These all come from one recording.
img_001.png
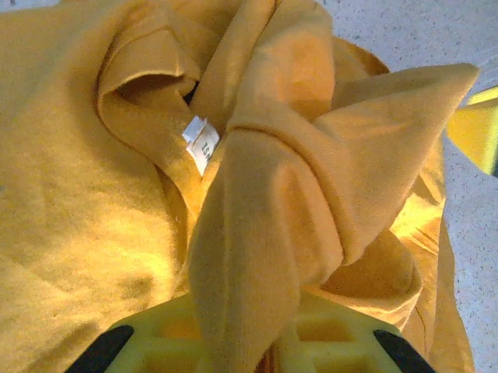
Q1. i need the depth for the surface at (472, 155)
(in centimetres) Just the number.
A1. 15.6

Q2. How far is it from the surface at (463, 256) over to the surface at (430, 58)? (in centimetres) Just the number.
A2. 23.0

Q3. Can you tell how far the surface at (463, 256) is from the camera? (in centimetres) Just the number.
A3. 32.1

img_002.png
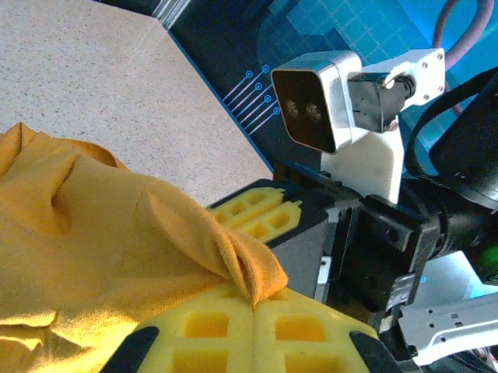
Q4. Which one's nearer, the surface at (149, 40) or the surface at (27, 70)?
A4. surface at (27, 70)

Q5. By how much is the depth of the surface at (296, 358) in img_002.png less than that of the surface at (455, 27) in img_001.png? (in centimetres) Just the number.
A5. 34.0

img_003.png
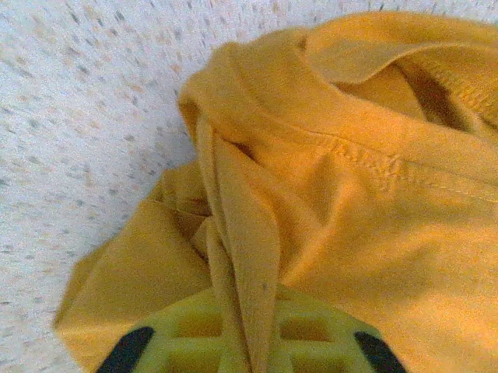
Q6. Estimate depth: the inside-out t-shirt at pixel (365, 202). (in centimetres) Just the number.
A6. 14.5

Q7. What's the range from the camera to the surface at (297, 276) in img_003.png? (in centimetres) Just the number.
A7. 12.9

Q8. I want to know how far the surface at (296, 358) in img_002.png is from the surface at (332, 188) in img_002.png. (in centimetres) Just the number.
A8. 10.5

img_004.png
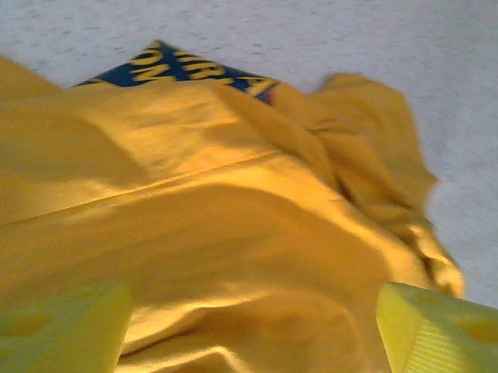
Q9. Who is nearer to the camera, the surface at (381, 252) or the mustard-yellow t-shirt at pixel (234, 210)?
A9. mustard-yellow t-shirt at pixel (234, 210)

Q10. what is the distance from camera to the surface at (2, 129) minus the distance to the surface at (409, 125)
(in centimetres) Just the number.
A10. -12.9

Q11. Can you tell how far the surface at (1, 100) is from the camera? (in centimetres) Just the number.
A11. 18.8

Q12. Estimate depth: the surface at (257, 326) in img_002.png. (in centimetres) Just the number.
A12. 6.4

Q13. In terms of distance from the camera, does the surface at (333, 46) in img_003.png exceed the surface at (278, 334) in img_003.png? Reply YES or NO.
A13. YES.

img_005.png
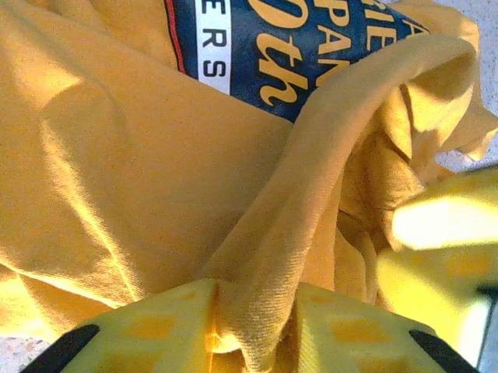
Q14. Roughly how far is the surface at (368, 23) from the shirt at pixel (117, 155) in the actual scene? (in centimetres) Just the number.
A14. 15.8

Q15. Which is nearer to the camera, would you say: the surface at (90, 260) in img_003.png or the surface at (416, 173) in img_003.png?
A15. surface at (90, 260) in img_003.png

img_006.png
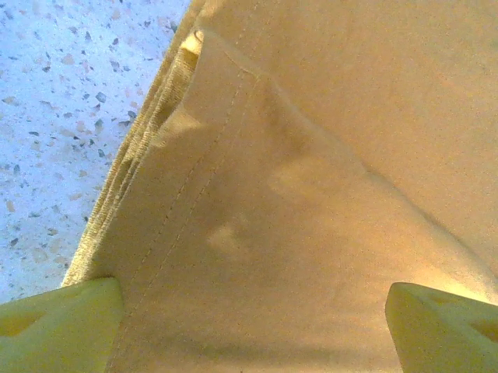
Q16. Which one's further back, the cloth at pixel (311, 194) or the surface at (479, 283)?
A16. surface at (479, 283)

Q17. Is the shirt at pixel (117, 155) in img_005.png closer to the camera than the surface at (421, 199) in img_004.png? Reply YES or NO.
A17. YES.

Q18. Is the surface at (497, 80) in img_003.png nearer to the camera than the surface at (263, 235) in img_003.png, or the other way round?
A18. surface at (263, 235) in img_003.png

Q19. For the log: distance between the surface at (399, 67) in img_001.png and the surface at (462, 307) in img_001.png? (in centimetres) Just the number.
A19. 25.8

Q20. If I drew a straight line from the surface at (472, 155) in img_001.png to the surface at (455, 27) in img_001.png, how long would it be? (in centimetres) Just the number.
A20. 34.9

